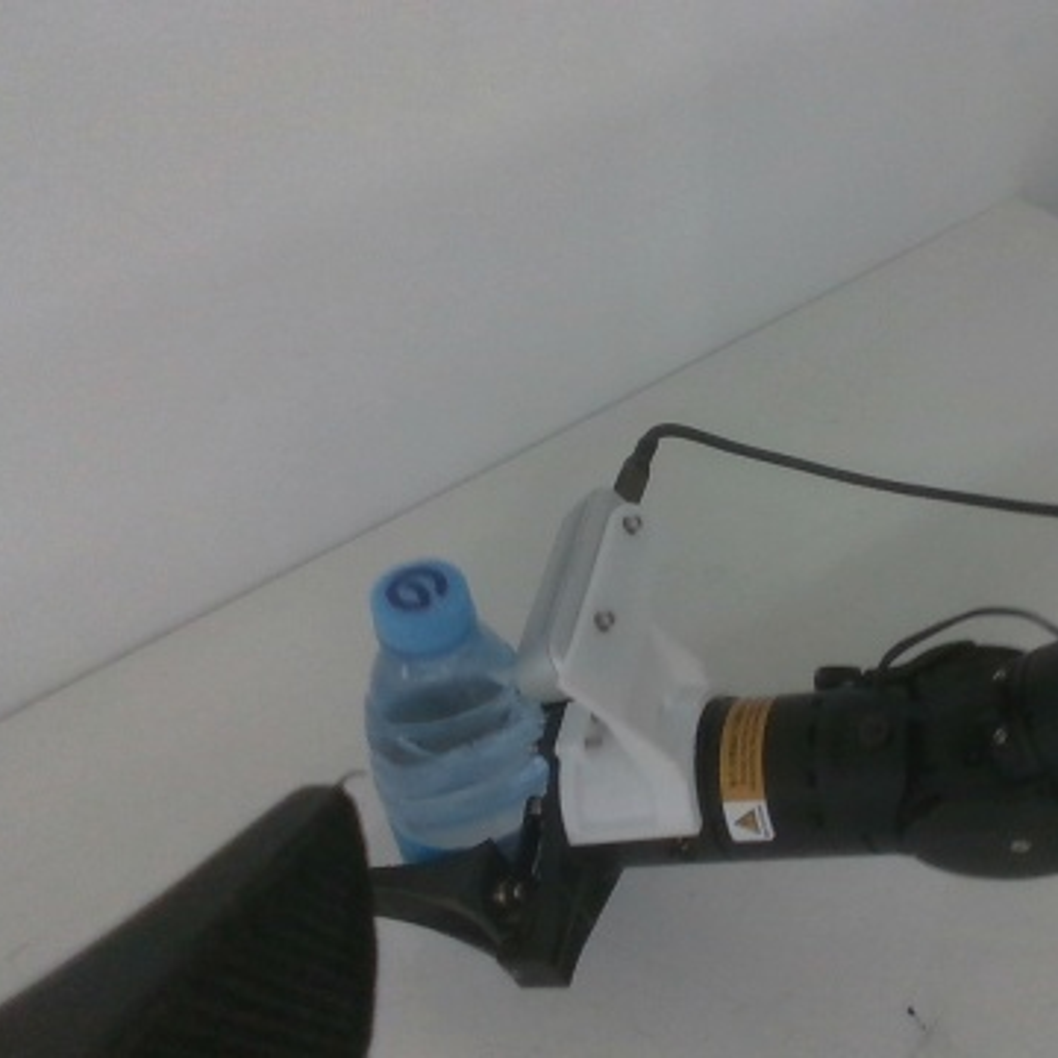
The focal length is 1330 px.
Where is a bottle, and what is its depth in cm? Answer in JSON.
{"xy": [454, 724], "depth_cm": 44.8}
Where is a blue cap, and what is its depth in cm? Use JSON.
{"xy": [421, 592], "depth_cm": 43.5}
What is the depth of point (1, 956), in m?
0.541
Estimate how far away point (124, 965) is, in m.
0.086
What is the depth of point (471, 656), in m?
0.445
